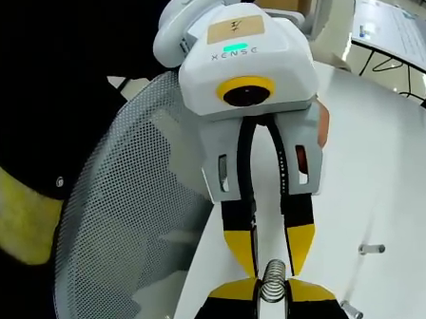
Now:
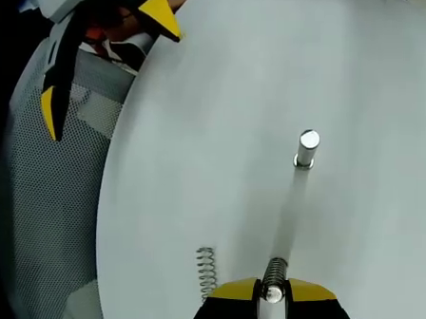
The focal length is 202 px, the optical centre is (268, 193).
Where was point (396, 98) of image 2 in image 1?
[414, 213]
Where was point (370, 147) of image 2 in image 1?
[394, 244]
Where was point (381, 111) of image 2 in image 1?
[404, 223]
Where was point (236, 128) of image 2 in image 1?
[330, 225]
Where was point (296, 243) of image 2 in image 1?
[352, 293]
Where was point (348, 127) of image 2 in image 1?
[386, 232]
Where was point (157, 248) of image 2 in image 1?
hidden
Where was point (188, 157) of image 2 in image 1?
hidden
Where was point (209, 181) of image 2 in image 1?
[311, 255]
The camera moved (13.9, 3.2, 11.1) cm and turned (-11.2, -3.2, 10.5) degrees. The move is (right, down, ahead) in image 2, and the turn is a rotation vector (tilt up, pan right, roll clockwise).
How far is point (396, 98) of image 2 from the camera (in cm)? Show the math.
Same point in image 1: (414, 213)
Lens distortion: too large to triangulate
Depth by eye ≈ 16.1 cm
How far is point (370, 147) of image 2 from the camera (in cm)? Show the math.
Same point in image 1: (394, 244)
Lens distortion: too large to triangulate
Depth by eye ≈ 16.1 cm
